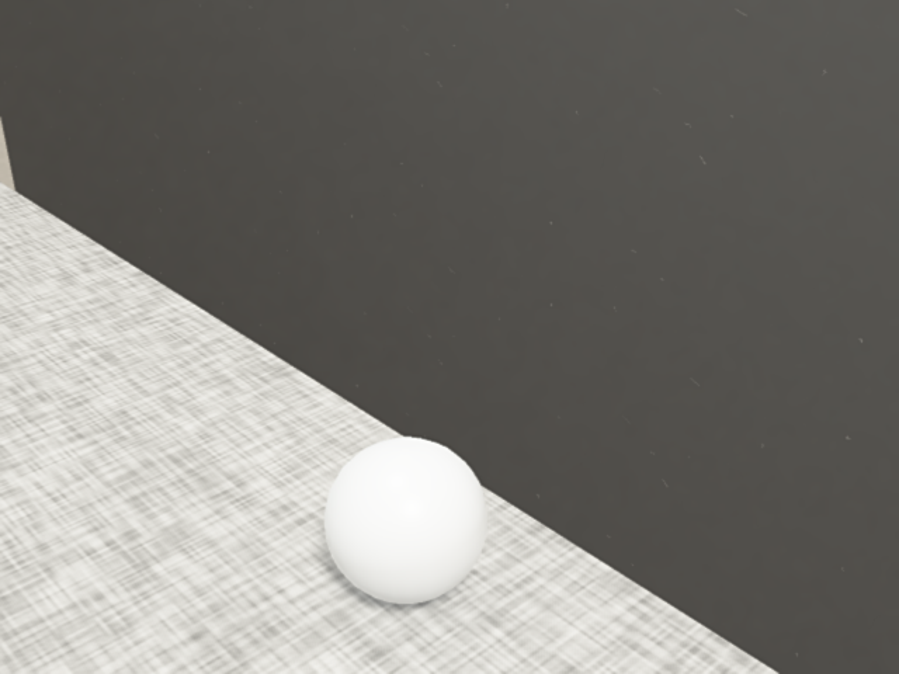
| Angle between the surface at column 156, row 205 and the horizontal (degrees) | 90 |
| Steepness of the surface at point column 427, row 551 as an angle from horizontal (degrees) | 76 |
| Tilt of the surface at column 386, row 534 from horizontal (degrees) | 63 |
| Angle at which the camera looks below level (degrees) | 28 |
